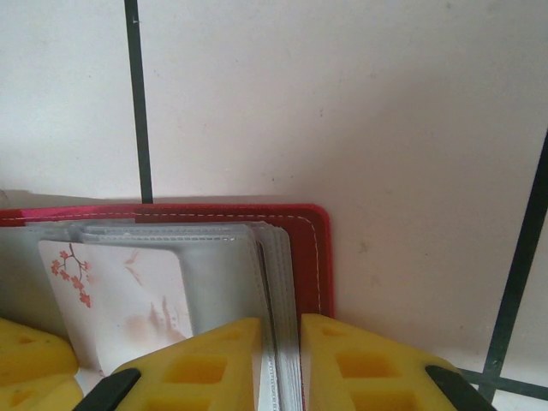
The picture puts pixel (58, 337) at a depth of 12cm.
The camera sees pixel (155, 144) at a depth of 10cm.
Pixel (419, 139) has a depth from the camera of 8cm.
